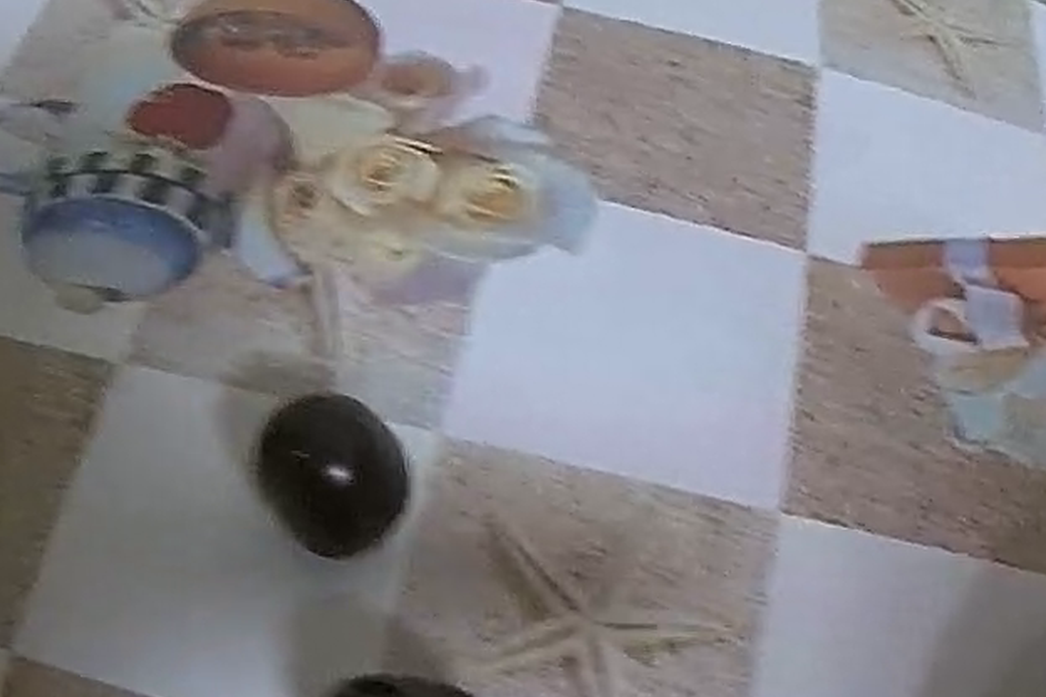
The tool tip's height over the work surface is 1.7 inches.
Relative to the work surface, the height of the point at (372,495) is 0.7 inches.
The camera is 7.0 inches above the work surface.
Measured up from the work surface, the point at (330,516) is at 0.6 inches.
